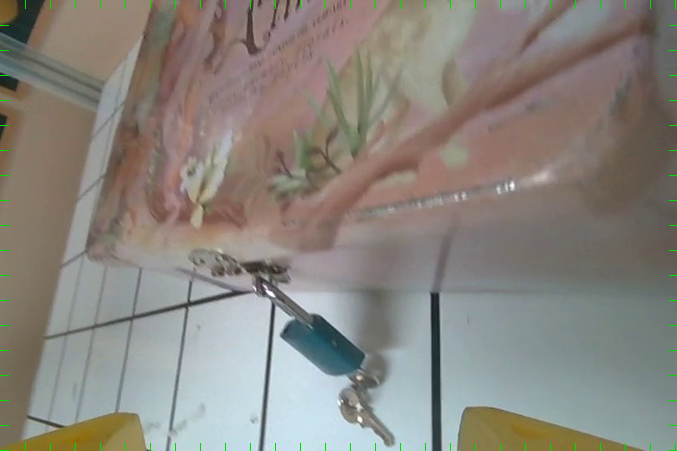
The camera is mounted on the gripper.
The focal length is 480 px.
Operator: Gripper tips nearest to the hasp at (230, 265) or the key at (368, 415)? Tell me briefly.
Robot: Should be the hasp.
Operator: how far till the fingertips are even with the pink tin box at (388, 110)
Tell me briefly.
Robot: 3.0 cm more.
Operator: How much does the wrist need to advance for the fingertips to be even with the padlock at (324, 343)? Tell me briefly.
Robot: Still 7.3 cm.
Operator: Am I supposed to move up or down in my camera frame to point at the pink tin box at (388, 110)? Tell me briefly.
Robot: Go up.
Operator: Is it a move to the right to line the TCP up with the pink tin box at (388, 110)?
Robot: Yes.
